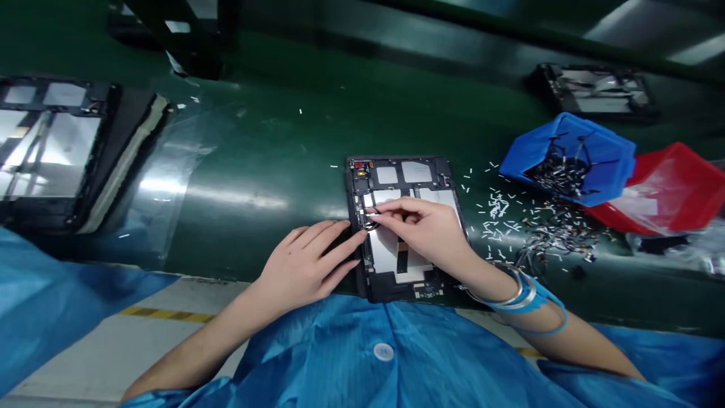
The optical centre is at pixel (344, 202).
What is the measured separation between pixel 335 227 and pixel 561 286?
36.0 cm

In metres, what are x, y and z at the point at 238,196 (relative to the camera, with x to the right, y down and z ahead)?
(-0.141, -0.010, 0.233)

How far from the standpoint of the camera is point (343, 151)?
26.2cm

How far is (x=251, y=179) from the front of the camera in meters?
0.24

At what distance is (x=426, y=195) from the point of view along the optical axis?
0.807ft

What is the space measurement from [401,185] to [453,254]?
124mm

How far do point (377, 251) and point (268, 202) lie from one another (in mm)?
165

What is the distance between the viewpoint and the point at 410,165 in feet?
0.82

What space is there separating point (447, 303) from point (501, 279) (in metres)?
0.10

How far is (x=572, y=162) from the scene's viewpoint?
10.44 inches

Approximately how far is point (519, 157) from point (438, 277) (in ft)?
0.84

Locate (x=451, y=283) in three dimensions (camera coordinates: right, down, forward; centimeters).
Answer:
(13.3, 13.5, 22.1)

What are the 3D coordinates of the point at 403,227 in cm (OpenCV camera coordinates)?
(6.1, 3.5, 18.3)

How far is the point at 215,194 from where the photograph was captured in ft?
0.76

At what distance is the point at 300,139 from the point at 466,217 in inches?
11.38

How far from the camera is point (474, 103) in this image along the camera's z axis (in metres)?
0.33

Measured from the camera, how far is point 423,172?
0.825 ft

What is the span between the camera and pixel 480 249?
0.834 feet
